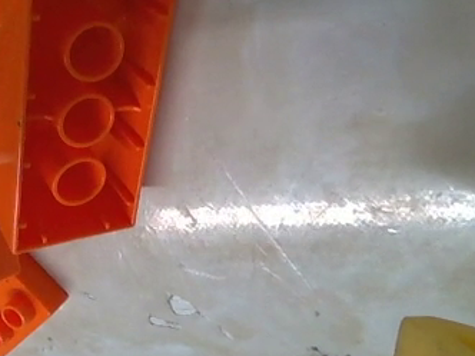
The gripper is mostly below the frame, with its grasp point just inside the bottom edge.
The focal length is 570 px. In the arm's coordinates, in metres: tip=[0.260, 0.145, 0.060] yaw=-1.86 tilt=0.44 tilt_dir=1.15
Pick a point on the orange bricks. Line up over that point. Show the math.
Orange bricks: pixel (77, 97)
Where the gripper would land: (277, 203)
Offset right in the picture ≈ -0.037 m
Offset up in the picture ≈ 0.030 m
Picture right, in the arm's axes = (cos(yaw), sin(yaw)) = (cos(-1.86), sin(-1.86)) = (-0.285, -0.958)
Picture up, in the arm's axes = (-sin(yaw), cos(yaw)) = (0.958, -0.285)
Move = offset right · picture right + offset up · picture up = -0.037 · (-0.285, -0.958) + 0.030 · (0.958, -0.285) = (0.039, 0.027) m
New position = tip + move = (0.260, 0.145) + (0.039, 0.027) = (0.299, 0.172) m
Length of the move = √(0.039² + 0.027²) = 0.047 m
Lined up before the move (within 0.02 m)? 0.047 ≥ 0.02, so no
